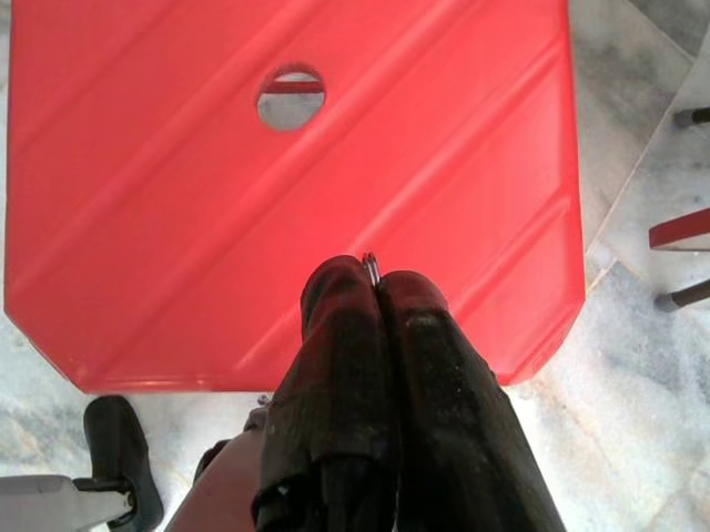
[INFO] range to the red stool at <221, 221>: 18.7 centimeters.
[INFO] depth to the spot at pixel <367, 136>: 18.8 centimeters.
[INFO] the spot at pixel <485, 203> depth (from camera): 18.6 centimeters.
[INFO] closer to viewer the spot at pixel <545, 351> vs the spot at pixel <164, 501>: The spot at pixel <545, 351>.
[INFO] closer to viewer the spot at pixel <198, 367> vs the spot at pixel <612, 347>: The spot at pixel <198, 367>.
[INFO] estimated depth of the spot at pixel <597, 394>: 60.5 centimeters.
